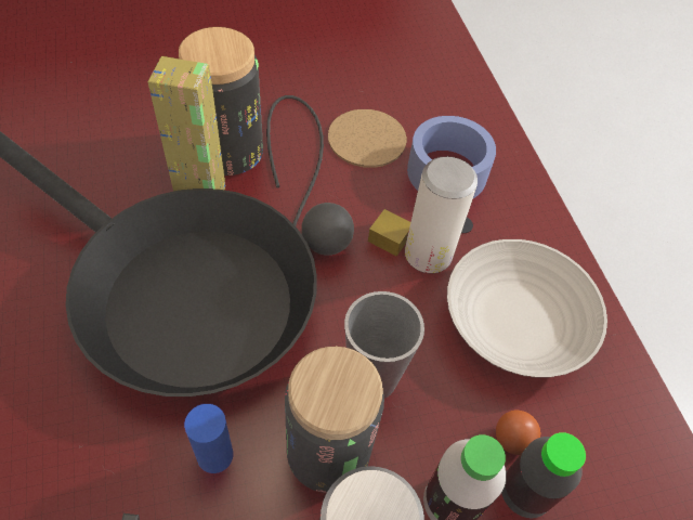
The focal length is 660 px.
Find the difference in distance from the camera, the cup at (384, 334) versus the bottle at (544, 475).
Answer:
About 10.7 cm.
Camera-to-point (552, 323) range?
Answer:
About 68.9 cm.
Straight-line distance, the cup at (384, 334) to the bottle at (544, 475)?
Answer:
About 18.7 cm.
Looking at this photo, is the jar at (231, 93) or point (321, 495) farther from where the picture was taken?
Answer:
The jar at (231, 93).
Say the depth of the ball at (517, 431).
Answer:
About 58.4 cm.
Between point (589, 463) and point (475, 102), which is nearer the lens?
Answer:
Point (589, 463).
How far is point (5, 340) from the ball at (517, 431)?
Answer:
About 49.3 cm.
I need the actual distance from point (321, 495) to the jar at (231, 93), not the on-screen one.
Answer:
About 40.3 cm.
